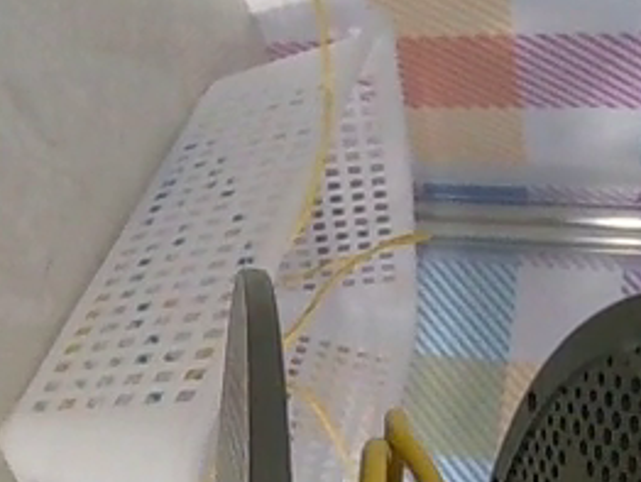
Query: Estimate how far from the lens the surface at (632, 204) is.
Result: Maybe 80.9 cm.
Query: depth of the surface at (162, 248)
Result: Depth: 43.2 cm.
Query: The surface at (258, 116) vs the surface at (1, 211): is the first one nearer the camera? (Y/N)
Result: N
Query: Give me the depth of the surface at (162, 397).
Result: I'd say 34.1 cm.
